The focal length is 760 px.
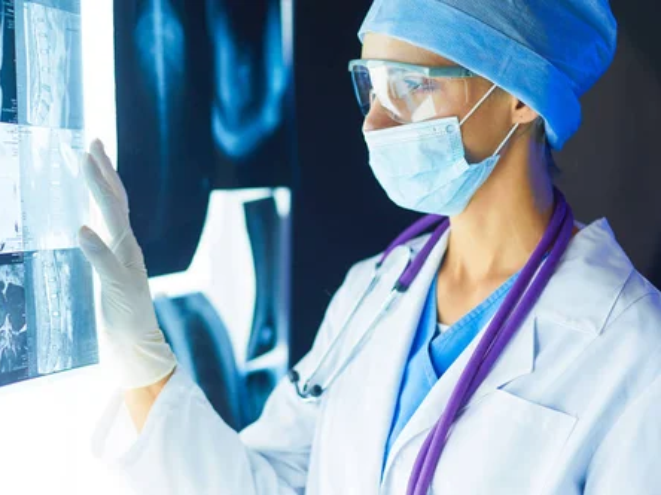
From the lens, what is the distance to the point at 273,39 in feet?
4.99

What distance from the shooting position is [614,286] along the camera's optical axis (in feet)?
3.50

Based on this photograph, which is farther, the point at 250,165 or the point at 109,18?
the point at 250,165

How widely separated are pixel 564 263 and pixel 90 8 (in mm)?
776

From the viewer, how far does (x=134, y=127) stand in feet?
3.91

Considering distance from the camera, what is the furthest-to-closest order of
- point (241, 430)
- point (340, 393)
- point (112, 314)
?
point (241, 430) → point (340, 393) → point (112, 314)

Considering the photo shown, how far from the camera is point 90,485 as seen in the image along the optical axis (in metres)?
1.11

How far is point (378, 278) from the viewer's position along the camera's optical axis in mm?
1312

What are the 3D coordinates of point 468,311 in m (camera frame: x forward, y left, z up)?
(1.18, -0.21, -0.10)

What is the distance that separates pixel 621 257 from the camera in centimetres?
112

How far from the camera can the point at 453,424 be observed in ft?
3.46

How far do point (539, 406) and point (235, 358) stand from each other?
65 cm

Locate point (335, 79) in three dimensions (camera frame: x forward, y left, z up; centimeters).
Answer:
(162, -1, 36)

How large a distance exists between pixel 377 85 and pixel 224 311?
555 mm

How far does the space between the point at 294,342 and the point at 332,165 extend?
1.27 ft

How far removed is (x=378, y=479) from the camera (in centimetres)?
109

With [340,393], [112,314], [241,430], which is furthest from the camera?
[241,430]

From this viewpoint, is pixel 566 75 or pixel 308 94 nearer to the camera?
pixel 566 75

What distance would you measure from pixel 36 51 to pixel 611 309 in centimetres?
83

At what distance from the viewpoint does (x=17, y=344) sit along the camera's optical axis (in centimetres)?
96

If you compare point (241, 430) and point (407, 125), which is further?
point (241, 430)

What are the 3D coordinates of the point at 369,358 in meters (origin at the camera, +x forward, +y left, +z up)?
(1.21, -0.06, -0.18)

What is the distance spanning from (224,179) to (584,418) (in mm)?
754
